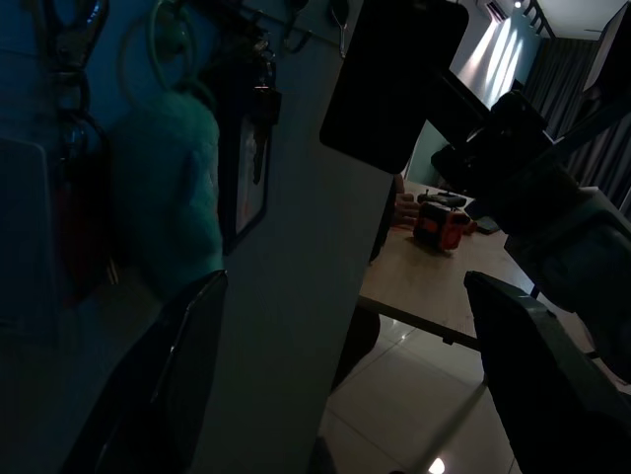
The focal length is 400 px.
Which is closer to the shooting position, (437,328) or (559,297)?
(559,297)

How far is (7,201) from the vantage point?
117 millimetres

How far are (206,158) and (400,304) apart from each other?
50.5 centimetres

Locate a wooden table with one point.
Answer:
(464, 286)

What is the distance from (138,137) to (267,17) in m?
0.127

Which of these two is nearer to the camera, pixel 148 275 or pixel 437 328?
pixel 148 275

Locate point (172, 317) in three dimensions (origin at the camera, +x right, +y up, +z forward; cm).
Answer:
(-2.9, -1.6, 7.9)

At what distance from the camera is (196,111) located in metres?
0.142

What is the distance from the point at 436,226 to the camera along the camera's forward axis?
86.2 centimetres

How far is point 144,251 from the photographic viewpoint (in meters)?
0.139

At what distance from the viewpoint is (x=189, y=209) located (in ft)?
0.433

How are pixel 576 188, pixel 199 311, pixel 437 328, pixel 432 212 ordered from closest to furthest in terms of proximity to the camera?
pixel 199 311 → pixel 576 188 → pixel 437 328 → pixel 432 212

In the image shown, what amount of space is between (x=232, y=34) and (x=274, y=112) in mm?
43

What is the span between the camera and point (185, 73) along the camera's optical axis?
0.178 meters

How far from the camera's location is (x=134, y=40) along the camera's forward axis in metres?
0.149

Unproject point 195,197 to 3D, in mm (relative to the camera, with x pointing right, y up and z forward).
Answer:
(-40, 14, 132)

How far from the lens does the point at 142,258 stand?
0.140 m

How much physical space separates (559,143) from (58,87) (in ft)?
0.695
